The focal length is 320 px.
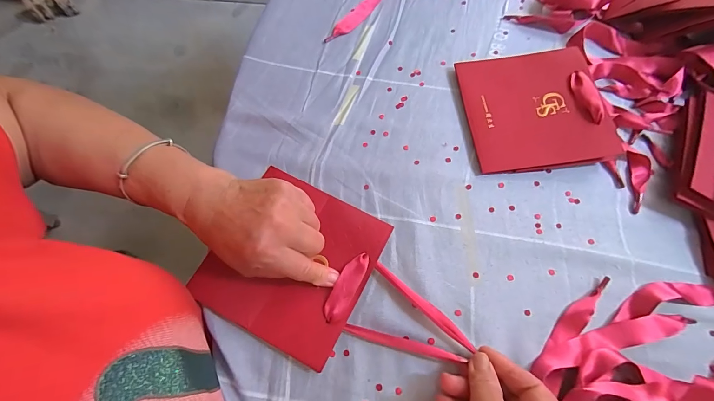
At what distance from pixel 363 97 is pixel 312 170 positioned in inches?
4.21

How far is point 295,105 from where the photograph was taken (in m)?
0.349

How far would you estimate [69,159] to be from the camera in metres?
0.270

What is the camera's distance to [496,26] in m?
0.409

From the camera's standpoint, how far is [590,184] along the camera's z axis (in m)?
0.337

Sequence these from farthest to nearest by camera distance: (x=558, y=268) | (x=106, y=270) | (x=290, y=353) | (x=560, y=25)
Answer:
(x=560, y=25) > (x=558, y=268) > (x=290, y=353) > (x=106, y=270)

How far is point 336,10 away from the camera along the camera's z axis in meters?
0.399

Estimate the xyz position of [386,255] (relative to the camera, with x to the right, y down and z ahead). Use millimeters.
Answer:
(27, 52, 301)

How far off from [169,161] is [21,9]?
2.146 m

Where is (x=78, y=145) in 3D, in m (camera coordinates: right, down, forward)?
(-0.227, -0.045, 0.263)

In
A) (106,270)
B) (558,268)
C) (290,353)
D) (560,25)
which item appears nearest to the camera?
(106,270)

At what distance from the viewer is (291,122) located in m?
0.340

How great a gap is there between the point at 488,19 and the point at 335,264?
0.367 meters

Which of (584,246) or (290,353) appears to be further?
(584,246)

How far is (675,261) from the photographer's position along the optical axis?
0.310 meters

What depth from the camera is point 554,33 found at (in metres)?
0.412

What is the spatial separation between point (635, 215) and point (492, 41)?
0.252 meters

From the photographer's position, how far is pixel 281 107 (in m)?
0.348

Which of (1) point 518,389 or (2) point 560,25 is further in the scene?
(2) point 560,25

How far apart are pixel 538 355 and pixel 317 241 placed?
0.689 feet

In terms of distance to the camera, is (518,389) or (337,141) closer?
(518,389)

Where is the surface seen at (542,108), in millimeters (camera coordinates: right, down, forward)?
(198, -98, 345)

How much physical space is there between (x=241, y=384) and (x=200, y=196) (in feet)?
0.503
